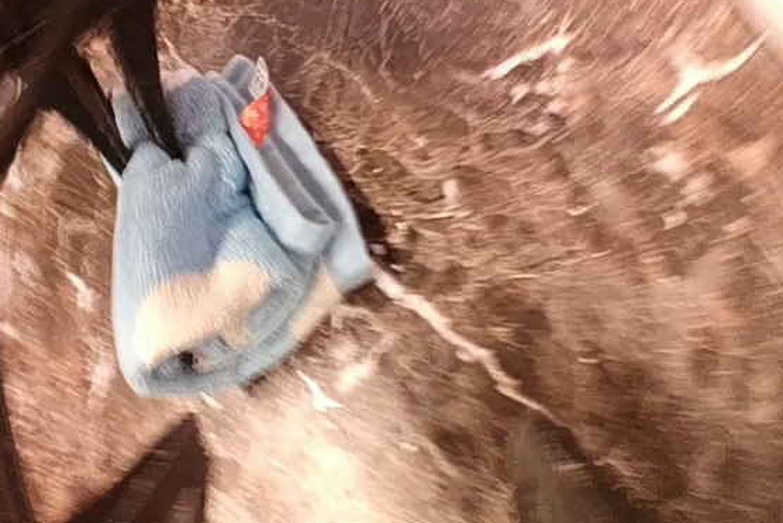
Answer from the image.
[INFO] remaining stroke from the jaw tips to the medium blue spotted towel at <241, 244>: 7 cm.
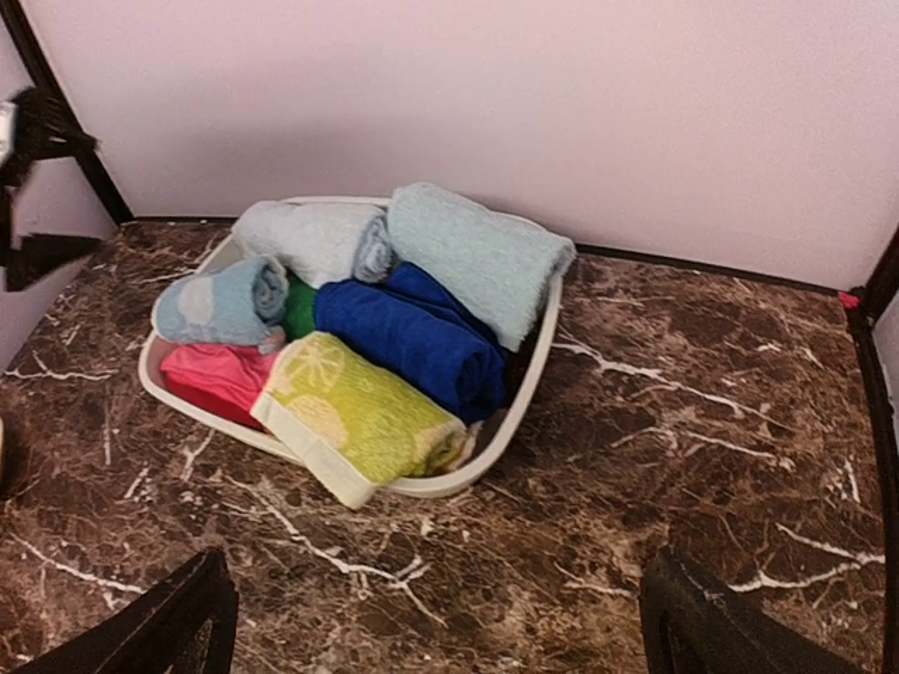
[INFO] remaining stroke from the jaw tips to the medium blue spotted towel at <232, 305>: 26 cm.
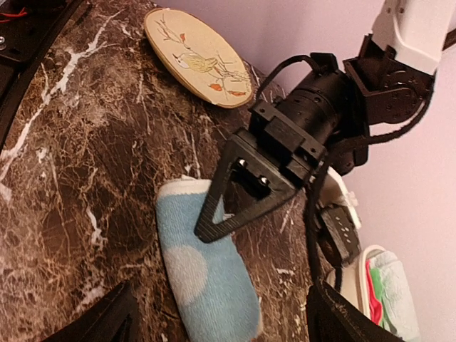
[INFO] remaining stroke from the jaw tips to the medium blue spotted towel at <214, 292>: 5 cm.
